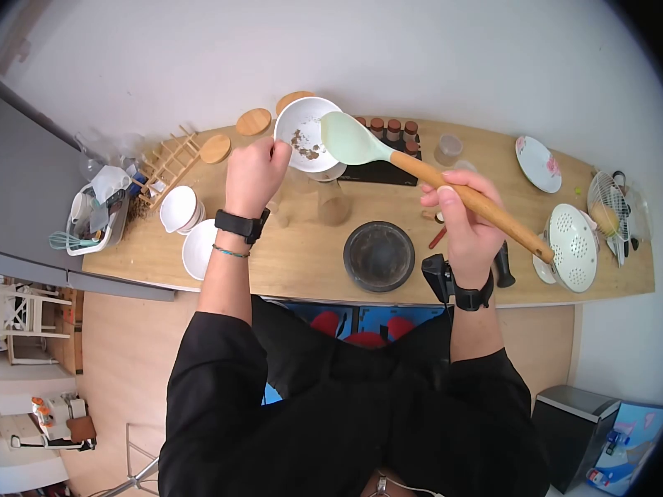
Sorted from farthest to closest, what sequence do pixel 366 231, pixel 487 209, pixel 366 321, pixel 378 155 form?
pixel 366 321 → pixel 366 231 → pixel 378 155 → pixel 487 209

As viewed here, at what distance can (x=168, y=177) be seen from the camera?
27.97 inches

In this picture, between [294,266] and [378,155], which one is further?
[294,266]

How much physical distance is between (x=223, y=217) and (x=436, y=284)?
0.284 metres

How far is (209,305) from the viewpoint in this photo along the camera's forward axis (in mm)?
301

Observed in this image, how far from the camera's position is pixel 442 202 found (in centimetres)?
20.2

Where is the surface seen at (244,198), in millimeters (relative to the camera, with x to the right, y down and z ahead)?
(-107, -63, 299)

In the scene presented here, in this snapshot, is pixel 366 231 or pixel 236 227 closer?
pixel 236 227

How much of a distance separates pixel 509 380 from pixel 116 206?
102.8 cm

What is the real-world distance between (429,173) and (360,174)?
40.2 centimetres

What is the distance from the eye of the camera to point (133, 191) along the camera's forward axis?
712 millimetres

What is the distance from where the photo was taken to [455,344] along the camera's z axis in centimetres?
31.7

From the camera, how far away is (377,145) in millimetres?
258

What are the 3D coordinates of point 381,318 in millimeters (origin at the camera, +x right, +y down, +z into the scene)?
(224, 307, 1084)

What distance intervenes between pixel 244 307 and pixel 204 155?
16.77 inches

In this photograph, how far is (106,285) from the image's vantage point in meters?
1.139

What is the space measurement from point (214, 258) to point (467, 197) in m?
0.298

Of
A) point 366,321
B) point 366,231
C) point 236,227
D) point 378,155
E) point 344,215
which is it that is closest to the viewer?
point 378,155

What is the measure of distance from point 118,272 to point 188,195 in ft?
1.398

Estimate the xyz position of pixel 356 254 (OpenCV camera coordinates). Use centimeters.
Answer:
(5.1, 1.1, 51.7)

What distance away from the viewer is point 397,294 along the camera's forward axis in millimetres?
550

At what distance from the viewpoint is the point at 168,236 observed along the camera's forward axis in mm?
651
